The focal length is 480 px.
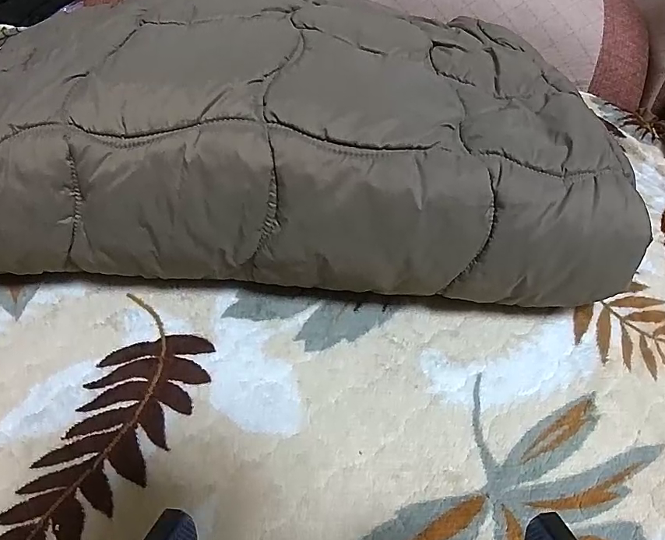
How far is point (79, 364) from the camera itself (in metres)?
0.21

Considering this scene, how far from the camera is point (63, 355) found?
8.62 inches

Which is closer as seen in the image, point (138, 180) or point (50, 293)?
point (138, 180)

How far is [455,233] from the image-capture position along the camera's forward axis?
21.2 cm

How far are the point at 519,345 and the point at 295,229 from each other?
0.453 feet

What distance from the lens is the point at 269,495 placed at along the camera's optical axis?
176 mm

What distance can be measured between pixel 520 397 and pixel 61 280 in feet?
0.88

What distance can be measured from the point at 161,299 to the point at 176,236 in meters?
0.05

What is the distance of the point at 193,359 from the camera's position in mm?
225

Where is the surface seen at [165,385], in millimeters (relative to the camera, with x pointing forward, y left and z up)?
(211, 79, -51)

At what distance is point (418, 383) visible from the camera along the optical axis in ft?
0.74

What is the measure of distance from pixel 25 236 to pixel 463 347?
0.784ft

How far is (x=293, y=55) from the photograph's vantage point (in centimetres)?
23.2

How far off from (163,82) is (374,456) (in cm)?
20.0

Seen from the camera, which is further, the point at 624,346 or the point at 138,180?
the point at 624,346

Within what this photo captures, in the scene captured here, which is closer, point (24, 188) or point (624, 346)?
point (24, 188)

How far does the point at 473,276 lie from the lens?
226 mm

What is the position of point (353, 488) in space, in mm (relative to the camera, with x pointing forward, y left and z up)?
(182, -8, -89)

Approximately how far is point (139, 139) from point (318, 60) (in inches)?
3.81

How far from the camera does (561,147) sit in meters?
0.23

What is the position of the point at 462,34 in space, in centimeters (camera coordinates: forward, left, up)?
(35.8, -10.2, 20.4)
